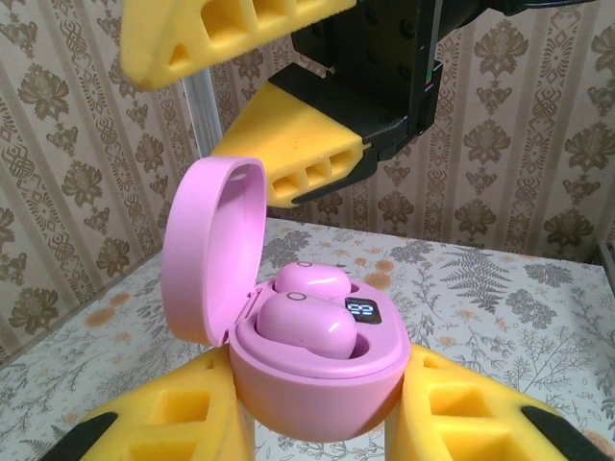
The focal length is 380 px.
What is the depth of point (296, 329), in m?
0.07
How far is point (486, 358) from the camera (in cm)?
42.5
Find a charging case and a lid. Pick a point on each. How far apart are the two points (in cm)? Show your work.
Charging case: at (310, 398), depth: about 6.5 cm
Lid: at (197, 302), depth: about 6.5 cm
Difference in the image plane: about 2.6 cm
Depth difference = 6.5 - 6.5 = 0.0 cm
Straight-line distance = sqrt(difference in the image plane^2 + depth difference^2) = sqrt(2.6^2 + 0.0^2) = 2.6 cm
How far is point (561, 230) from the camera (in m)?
0.60
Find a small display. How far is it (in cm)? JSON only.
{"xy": [366, 312], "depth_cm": 9.1}
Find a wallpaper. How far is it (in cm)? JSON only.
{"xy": [97, 151], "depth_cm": 59.1}
